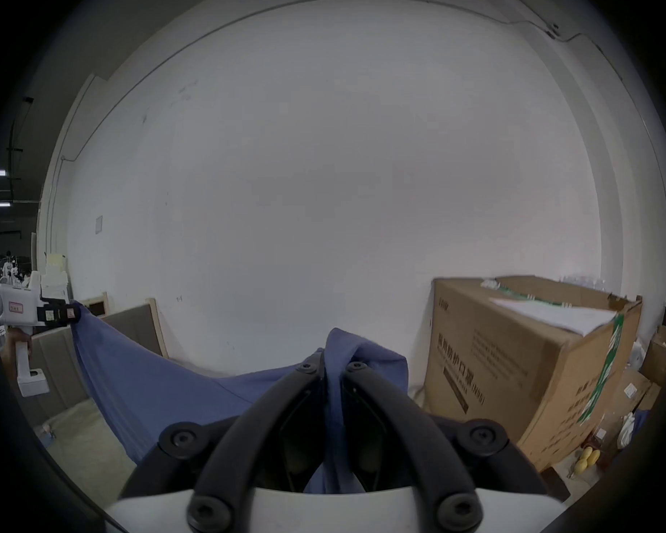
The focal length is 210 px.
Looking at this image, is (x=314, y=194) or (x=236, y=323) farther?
(x=236, y=323)

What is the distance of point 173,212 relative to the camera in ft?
2.904

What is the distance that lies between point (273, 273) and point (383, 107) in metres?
0.837

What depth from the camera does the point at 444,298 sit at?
61.2cm

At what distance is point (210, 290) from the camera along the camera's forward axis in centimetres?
87.6

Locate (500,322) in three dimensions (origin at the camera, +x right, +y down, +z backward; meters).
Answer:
(0.311, 0.104, -0.291)

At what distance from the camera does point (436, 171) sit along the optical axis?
0.672 m

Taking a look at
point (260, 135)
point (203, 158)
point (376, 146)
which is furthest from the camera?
point (203, 158)

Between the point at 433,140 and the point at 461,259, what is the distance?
48.7 centimetres

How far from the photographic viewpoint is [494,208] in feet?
2.102

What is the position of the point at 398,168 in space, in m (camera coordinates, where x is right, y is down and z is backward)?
(0.246, -0.368, -0.697)

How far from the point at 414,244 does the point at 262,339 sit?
74.9 cm

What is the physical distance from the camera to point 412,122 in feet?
2.177

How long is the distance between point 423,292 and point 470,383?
1.322 ft

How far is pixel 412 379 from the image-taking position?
0.762 metres

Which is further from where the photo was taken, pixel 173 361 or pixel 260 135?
pixel 173 361

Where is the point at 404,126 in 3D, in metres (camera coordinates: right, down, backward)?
(0.288, -0.561, -0.672)

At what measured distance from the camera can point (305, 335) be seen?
81.5 cm

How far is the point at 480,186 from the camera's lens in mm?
644

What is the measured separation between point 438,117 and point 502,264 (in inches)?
26.28

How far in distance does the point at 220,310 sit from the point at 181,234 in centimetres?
45.4

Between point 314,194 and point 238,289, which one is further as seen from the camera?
point 238,289

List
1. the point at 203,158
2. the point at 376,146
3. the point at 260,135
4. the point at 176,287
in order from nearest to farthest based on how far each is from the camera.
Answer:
the point at 376,146
the point at 260,135
the point at 203,158
the point at 176,287
